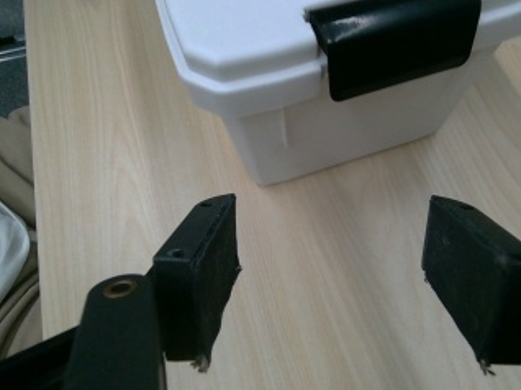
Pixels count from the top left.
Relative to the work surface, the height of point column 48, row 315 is 0.000 metres.
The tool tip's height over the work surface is 0.146 metres.
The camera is 0.254 metres above the work surface.
